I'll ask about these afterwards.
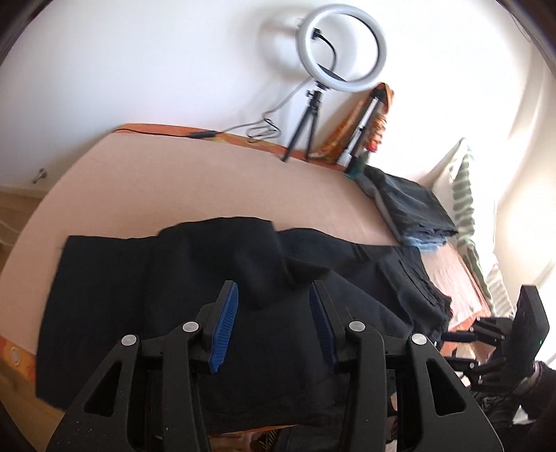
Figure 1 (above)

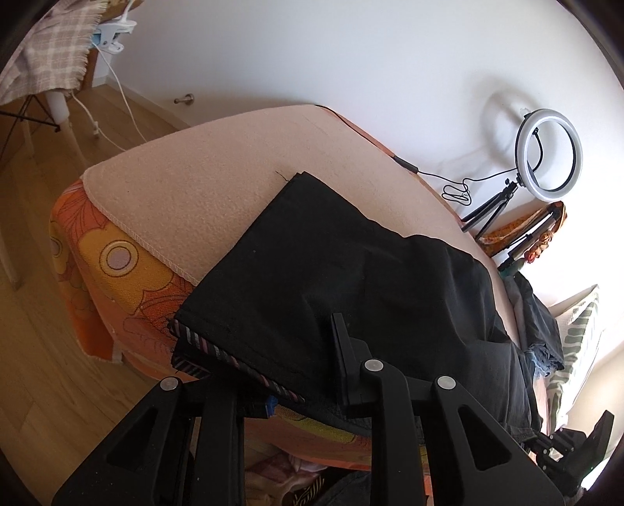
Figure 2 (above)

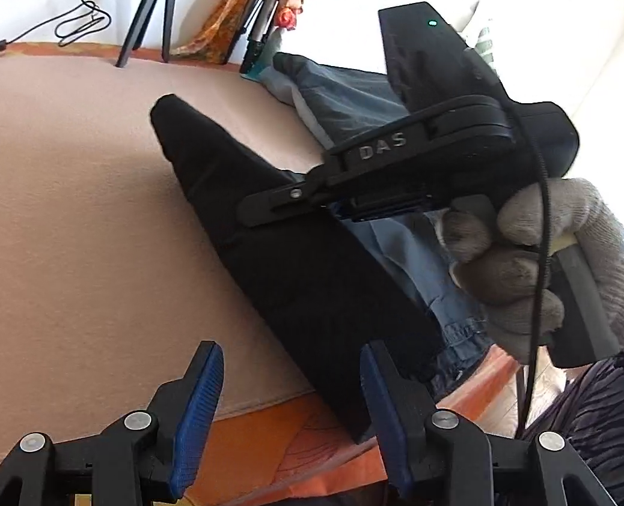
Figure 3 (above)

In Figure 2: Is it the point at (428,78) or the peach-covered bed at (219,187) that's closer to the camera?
the peach-covered bed at (219,187)
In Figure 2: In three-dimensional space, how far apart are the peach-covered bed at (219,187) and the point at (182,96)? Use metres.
0.733 metres
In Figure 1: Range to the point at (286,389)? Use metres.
0.153 metres
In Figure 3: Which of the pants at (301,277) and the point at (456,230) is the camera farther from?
the pants at (301,277)
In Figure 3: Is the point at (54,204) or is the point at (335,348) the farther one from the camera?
the point at (54,204)
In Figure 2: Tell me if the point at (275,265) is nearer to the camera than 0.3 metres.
yes
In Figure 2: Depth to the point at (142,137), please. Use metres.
0.557 metres
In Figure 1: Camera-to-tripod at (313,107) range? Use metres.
0.468 metres
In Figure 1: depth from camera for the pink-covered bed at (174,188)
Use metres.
0.309 metres
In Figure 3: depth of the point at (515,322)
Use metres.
0.151 metres
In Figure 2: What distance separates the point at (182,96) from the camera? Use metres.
0.584 metres
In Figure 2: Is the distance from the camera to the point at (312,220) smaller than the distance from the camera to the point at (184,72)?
yes
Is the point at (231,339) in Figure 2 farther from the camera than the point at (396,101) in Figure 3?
no
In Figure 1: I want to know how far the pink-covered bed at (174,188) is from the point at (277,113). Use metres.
0.388 metres
